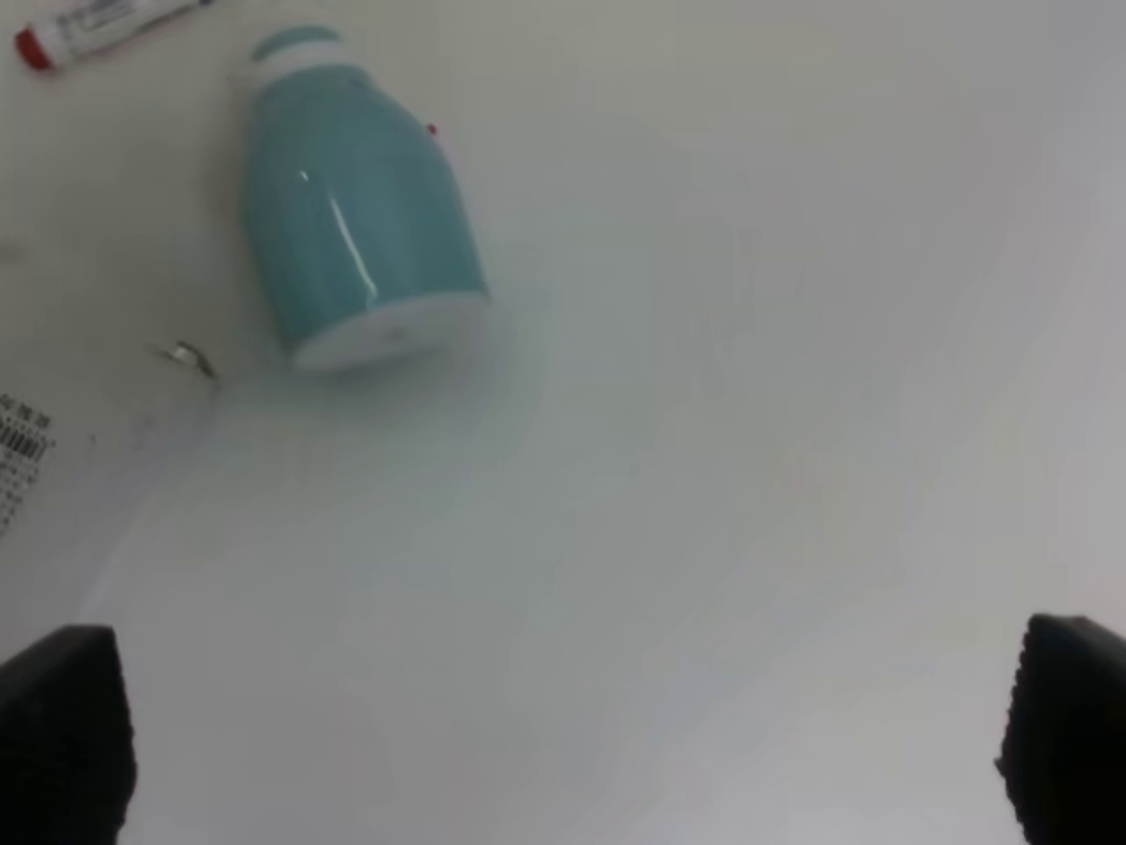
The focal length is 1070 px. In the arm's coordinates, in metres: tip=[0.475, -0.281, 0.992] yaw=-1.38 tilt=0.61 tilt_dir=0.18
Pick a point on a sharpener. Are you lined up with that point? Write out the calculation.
Sharpener: pixel (354, 219)
Where the gripper would land if it went straight down: (541, 667)
Gap right in the picture ≈ -0.052 m
Gap up in the picture ≈ 0.116 m
Picture right, in the arm's axes = (cos(yaw), sin(yaw)) = (cos(-1.38), sin(-1.38)) = (0.190, -0.982)
Picture up, in the arm's axes = (-sin(yaw), cos(yaw)) = (0.982, 0.190)
Move = gap right · picture right + gap up · picture up = -0.052 · (0.190, -0.982) + 0.116 · (0.982, 0.190) = (0.104, 0.073) m
Goal = tip + move = (0.475, -0.281) + (0.104, 0.073) = (0.579, -0.208) m
Length of the move = √(0.104² + 0.073²) = 0.127 m
Lined up (within 0.02 m)? 0.127 ≥ 0.02, so no
